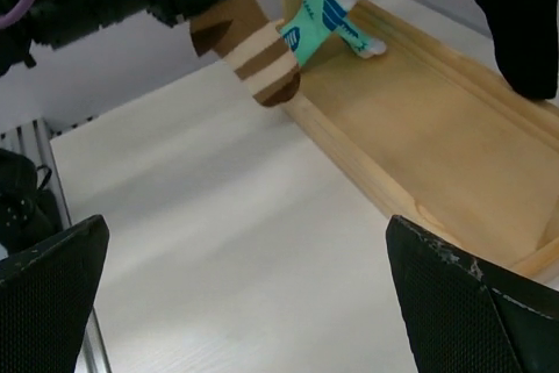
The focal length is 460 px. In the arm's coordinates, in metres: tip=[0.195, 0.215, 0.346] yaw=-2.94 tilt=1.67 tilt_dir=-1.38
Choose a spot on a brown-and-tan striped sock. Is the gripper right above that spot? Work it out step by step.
Brown-and-tan striped sock: at (235, 30)
Going straight down, the gripper lands: below the image
Error right in the image ≈ -0.042 m
Error up in the image ≈ 0.377 m
Image right, in the arm's axes = (cos(yaw), sin(yaw)) = (cos(-2.94), sin(-2.94)) = (-0.980, -0.200)
Image up, in the arm's axes = (-sin(yaw), cos(yaw)) = (0.200, -0.980)
Move = error right × image right + error up × image up = -0.042 × (-0.980, -0.200) + 0.377 × (0.200, -0.980) = (0.117, -0.361) m
Target = tip + move = (0.195, 0.215) + (0.117, -0.361) = (0.312, -0.146) m
Distance to move = √(0.117² + (-0.361)²) = 0.379 m
Lined up (within 0.02 m)? 0.379 ≥ 0.02, so no
